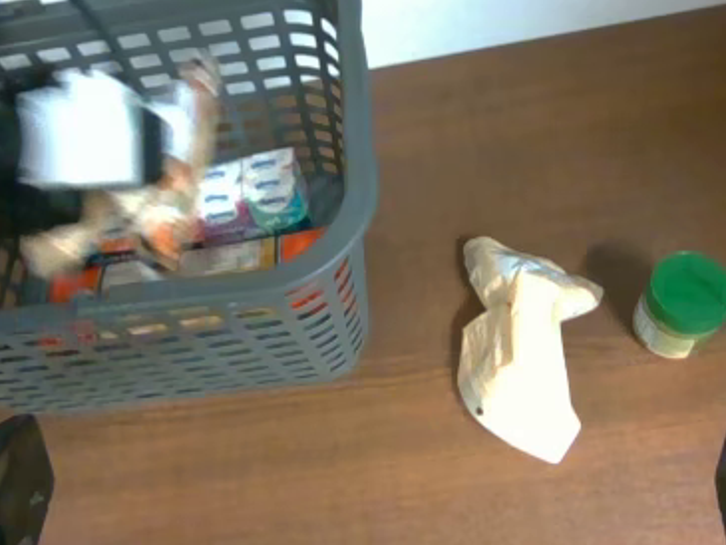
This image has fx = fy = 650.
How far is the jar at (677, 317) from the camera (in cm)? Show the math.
Real span: about 9.7 cm
Edge pixels: (659, 355), (708, 257)
Apparent span = sqrt((708 - 659)^2 + (355 - 257)^2) = 110 px
Distance = focal length * real span / apparent span = 650 * 9.7 / 110 = 57.3 cm
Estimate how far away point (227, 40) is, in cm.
56.0
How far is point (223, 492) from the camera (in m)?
0.56
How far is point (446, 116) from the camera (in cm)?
77.3
